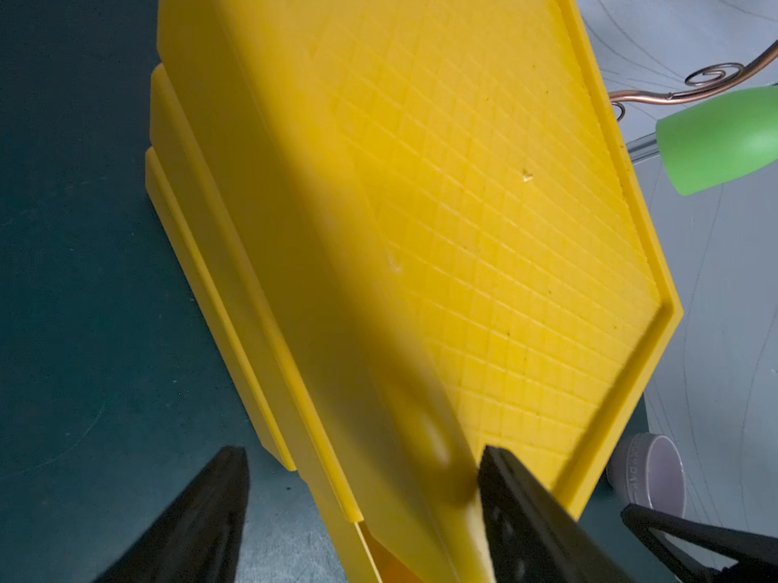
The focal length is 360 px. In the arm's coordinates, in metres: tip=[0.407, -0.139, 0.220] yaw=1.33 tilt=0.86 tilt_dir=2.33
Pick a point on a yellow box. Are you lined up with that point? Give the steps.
Yellow box: at (393, 189)
Where the gripper would land, going straight down: (220, 396)
Gap right in the image ≈ 0.000 m
Gap up in the image ≈ 0.070 m
Image right, in the arm's axes = (cos(yaw), sin(yaw)) = (cos(1.33), sin(1.33)) = (0.238, 0.971)
Image up, in the arm's axes = (-sin(yaw), cos(yaw)) = (-0.971, 0.238)
Move = gap right × image right + gap up × image up = 0.000 × (0.238, 0.971) + 0.070 × (-0.971, 0.238) = (-0.068, 0.017) m
New position = tip + move = (0.407, -0.139) + (-0.068, 0.017) = (0.339, -0.122) m
Length of the move = √((-0.068)² + 0.017²) = 0.070 m
Lined up (within 0.02 m)? 0.070 ≥ 0.02, so no
